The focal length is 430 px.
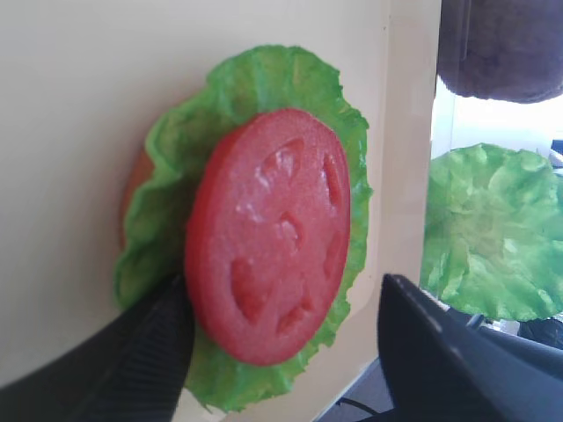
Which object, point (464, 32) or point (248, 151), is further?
point (464, 32)

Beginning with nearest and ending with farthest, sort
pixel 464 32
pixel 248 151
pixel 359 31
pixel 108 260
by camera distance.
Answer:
1. pixel 248 151
2. pixel 108 260
3. pixel 359 31
4. pixel 464 32

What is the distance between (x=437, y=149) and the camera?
0.264m

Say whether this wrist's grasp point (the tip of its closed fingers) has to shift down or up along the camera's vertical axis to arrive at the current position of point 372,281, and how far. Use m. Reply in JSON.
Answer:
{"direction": "down", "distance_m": 0.027}

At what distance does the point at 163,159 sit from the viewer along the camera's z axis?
10.9 cm

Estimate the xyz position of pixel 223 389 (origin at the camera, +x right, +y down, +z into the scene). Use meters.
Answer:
(-0.018, 0.059, 0.130)

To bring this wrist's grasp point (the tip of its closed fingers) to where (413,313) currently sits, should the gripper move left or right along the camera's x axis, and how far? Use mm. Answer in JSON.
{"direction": "right", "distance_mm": 27}

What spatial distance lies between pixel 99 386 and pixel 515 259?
27.5 cm

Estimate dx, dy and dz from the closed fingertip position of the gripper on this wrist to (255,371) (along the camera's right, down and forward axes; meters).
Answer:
(-0.009, 0.028, 0.013)

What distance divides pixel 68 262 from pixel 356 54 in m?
0.157

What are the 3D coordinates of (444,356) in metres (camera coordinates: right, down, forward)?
(0.029, 0.030, 0.078)

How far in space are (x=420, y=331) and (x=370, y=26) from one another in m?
0.168

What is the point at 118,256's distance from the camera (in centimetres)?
12.8

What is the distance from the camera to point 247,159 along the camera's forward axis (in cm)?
10.5

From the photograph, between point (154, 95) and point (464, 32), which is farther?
point (464, 32)

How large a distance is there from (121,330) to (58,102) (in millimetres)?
60

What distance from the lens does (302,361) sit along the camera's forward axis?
15.0 cm

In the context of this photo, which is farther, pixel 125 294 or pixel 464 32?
pixel 464 32

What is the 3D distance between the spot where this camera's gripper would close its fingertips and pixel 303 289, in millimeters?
11

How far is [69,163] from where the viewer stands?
113mm

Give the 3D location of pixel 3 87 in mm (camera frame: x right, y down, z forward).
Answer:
(-64, -24, 100)

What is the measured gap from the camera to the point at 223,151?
4.10 inches

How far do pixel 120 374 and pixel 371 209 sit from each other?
19.5 cm

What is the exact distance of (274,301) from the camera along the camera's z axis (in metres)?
0.121

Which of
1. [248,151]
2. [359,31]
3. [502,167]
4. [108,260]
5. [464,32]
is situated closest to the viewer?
[248,151]

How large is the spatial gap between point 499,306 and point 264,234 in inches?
9.44

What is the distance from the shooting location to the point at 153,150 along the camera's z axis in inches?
4.24
